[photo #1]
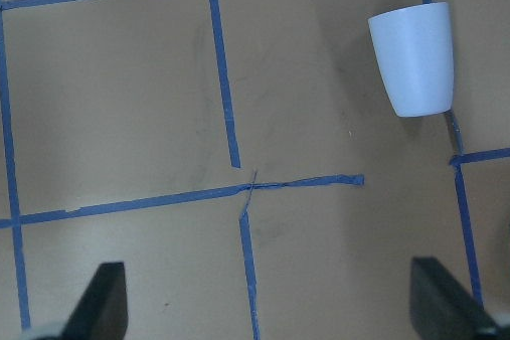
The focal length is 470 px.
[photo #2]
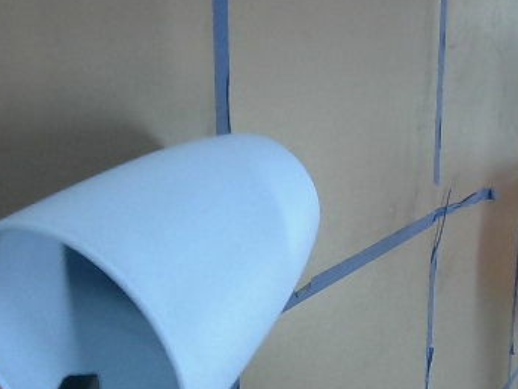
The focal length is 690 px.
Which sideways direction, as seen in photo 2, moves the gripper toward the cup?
left

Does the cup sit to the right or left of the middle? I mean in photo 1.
right

